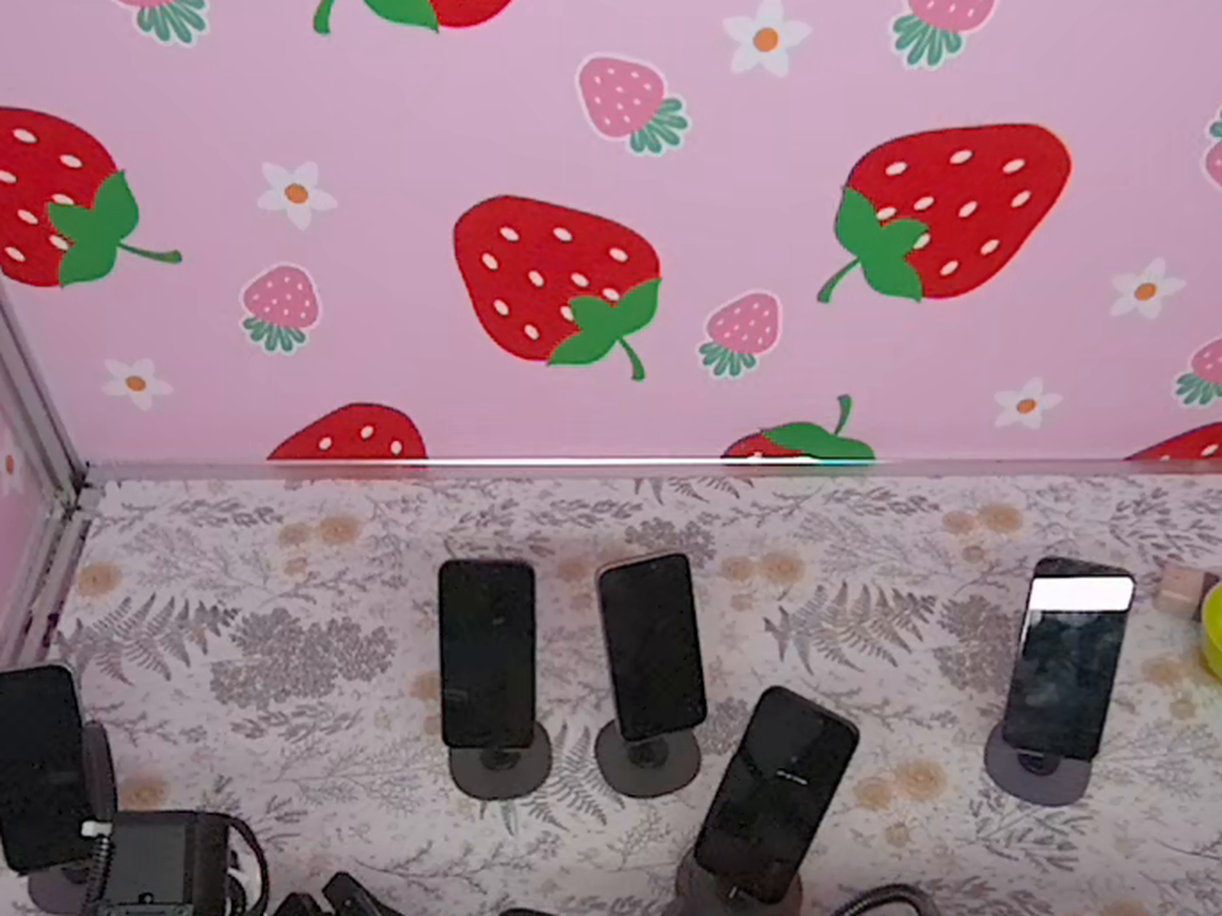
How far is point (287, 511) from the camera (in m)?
1.210
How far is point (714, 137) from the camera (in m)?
1.019
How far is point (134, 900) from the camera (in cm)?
67.7
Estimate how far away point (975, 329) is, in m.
1.158
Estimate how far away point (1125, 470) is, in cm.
125.7
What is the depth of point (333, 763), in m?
1.038
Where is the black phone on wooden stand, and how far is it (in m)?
(762, 817), 1.022 m
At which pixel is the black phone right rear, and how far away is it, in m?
(1073, 625), 0.958 m
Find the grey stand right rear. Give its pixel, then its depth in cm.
(1041, 779), 102.2 cm
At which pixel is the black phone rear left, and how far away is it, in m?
(490, 625), 0.955 m
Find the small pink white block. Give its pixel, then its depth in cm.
(1180, 586), 112.0 cm
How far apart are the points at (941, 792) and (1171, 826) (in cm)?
17.4
